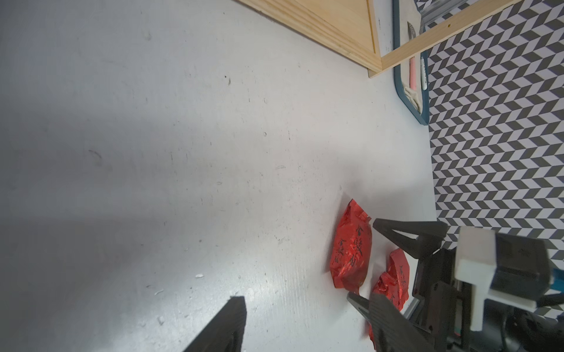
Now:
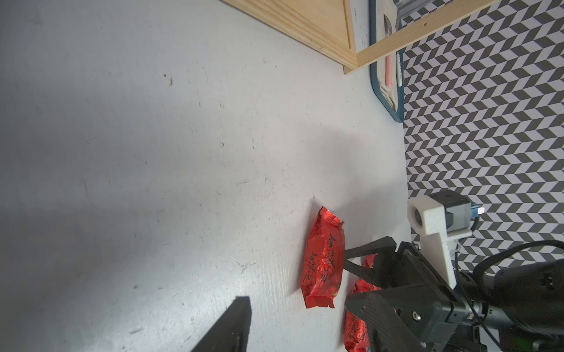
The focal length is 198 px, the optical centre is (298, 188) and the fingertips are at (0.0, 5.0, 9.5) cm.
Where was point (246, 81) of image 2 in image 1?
[284, 82]
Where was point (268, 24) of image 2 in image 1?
[303, 33]
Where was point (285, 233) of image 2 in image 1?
[315, 218]
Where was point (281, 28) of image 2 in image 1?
[314, 36]
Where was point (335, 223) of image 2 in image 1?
[363, 217]
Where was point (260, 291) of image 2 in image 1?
[293, 266]
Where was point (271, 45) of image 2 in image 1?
[305, 52]
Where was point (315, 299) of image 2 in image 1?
[343, 281]
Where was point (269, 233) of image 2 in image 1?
[301, 215]
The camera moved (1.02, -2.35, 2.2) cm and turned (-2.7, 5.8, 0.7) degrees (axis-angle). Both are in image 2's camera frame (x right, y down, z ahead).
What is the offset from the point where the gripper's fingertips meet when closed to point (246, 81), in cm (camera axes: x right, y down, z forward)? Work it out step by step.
Match in image 1: (284, 82)
Lens distortion: small
With the camera's turn undone = (284, 82) rotated by (2.7, -5.8, -0.7) degrees = (262, 68)
Disparity in x = 262 - 246 = 16 px
Pixels from centre = 262 - 298 = -36 px
Depth = (focal length * move right - pixels from centre * move ahead) / disparity = (198 * 1.02 - (-36) * 2.2) / 16 = (201.96 - (-79.2)) / 16 = 281.16 / 16 = 17.6 cm
Right of the camera ~ -4.6 cm
Down from the camera ~ -9.0 cm
From the fingertips = (right, down, depth) - fingertips = (-4.6, -9.0, 17.6) - (0.0, 5.0, 9.5) = (-4.6, -14.0, 8.1) cm
Is that point where the fingertips would close? no
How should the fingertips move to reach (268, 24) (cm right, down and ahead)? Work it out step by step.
Match in image 1: (303, 33)
Lens distortion: small
With the camera's turn undone = (303, 33) rotated by (2.7, -5.8, -0.7) degrees = (281, 17)
Disparity in x = 281 - 268 = 13 px
Pixels from centre = 281 - 298 = -17 px
Depth = (focal length * move right - pixels from centre * move ahead) / disparity = (198 * 1.02 - (-17) * 2.2) / 13 = (201.96 - (-37.4)) / 13 = 239.36 / 13 = 18.4 cm
Right of the camera ~ -2.8 cm
Down from the camera ~ -14.4 cm
From the fingertips = (right, down, depth) - fingertips = (-2.8, -14.4, 18.4) - (0.0, 5.0, 9.5) = (-2.8, -19.4, 8.9) cm
Is that point where the fingertips would close? no
